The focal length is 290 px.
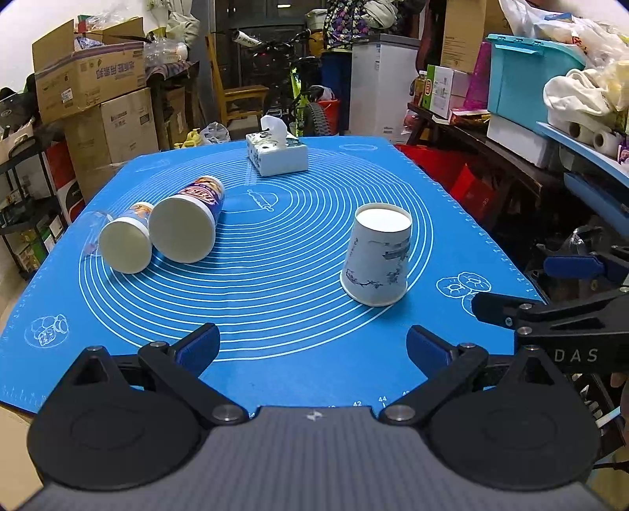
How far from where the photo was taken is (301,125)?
3.651ft

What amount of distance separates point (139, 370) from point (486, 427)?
3.97 inches

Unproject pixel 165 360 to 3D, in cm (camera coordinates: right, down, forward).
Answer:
(-4.7, 3.2, 7.9)

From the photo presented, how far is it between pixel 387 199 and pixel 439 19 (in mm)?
1172

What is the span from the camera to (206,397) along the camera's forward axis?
6.3 centimetres

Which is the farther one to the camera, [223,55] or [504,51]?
[223,55]

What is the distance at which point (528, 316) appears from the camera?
111mm

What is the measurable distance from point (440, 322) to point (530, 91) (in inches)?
28.79

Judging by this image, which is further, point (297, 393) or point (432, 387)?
point (297, 393)

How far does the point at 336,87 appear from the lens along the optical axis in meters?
2.13

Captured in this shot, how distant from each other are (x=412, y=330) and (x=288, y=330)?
0.467 ft

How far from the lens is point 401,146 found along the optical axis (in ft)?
3.94

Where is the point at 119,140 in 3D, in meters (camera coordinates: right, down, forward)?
(-0.776, -0.464, 0.911)

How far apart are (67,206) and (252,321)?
1244 millimetres

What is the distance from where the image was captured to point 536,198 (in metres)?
0.70

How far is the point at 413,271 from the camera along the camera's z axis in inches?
12.43

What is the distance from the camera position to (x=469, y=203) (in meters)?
0.87

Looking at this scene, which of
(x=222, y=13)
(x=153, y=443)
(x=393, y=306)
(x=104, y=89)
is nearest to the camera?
(x=153, y=443)

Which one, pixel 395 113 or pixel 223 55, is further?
pixel 223 55

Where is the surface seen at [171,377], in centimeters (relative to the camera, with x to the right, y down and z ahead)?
(-4.0, 3.4, 7.0)

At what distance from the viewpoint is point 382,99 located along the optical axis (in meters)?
1.41

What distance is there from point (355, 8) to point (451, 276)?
2.21 m

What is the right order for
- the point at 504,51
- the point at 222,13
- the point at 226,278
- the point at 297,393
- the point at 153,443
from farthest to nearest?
1. the point at 222,13
2. the point at 504,51
3. the point at 226,278
4. the point at 297,393
5. the point at 153,443
